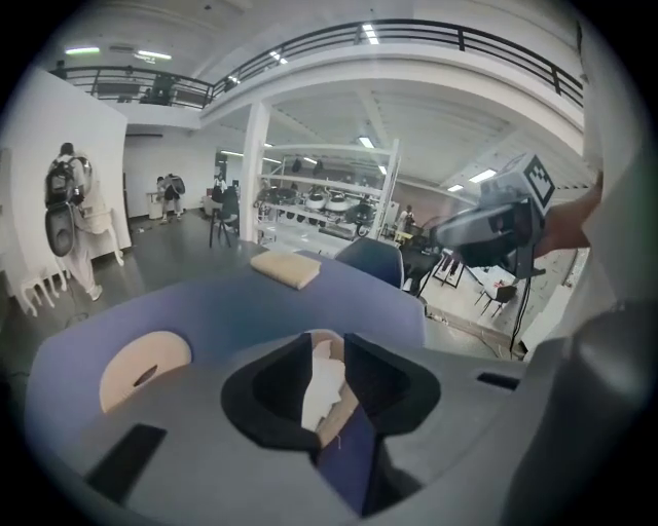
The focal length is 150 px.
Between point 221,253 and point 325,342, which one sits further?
point 221,253

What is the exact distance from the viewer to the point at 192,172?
3.526 m

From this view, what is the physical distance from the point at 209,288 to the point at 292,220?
2.585m

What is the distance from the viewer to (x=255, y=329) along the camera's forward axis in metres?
0.338

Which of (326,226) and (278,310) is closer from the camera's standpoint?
(278,310)

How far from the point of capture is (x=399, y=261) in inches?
34.09

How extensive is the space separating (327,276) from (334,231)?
219.8cm

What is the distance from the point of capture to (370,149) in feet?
4.553

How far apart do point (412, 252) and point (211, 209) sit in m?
2.751

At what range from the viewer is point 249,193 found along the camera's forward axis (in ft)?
7.339

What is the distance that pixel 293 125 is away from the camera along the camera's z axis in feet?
9.551

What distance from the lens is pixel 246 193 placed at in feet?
7.289

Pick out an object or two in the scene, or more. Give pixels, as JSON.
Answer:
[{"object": "tissues", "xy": [325, 386]}]

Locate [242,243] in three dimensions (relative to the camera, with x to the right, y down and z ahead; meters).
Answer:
(-1.483, -0.282, 2.507)

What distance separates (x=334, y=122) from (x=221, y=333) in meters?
4.076

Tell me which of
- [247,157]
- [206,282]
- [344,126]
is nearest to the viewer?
[206,282]

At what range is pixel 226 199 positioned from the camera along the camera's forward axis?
8.679 ft

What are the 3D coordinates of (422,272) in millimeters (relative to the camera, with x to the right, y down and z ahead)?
(1099, 147, 1628)
